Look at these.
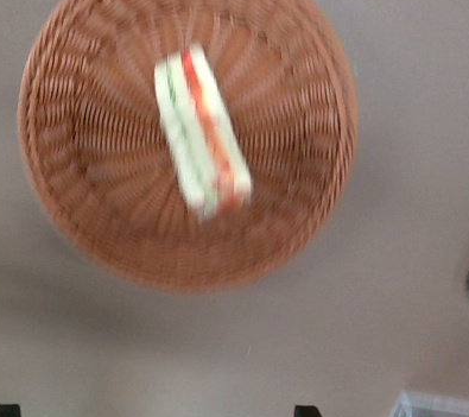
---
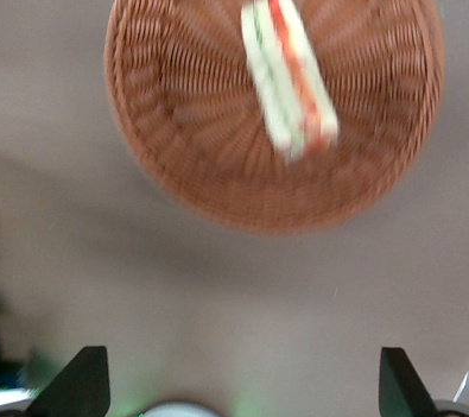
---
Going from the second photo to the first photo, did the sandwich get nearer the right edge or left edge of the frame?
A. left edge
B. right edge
A

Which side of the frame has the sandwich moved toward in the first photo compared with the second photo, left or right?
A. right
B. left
B

